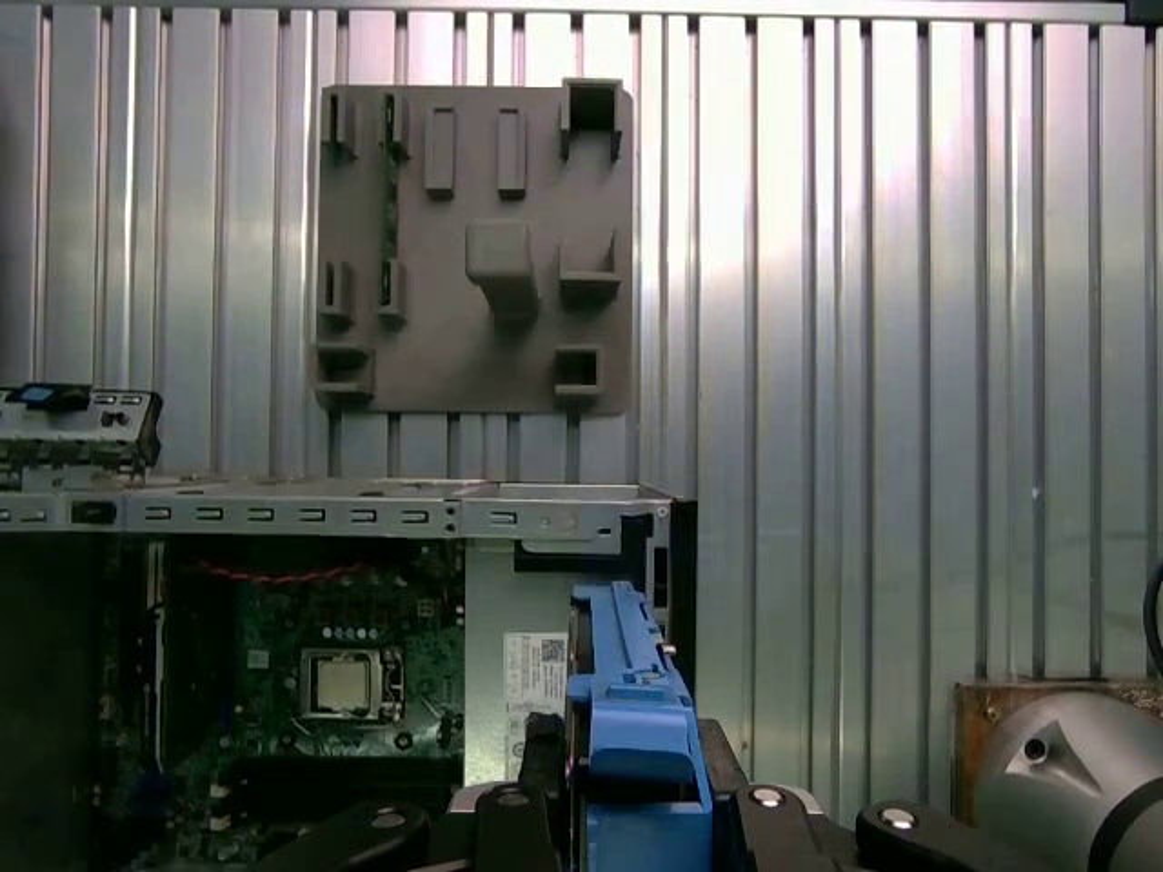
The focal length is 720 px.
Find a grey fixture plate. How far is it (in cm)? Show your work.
Location: (478, 153)
Endpoints: (475, 88), (475, 411)
Span in the image = 411 - 88 = 323 px
Actual span ≈ 21.3 cm
Distance from the camera = focal length × actual span / span in the image = 720 × 21.3 / 323 = 47.5 cm
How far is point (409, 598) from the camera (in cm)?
45.7
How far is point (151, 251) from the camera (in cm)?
47.9
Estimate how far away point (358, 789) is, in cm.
45.4
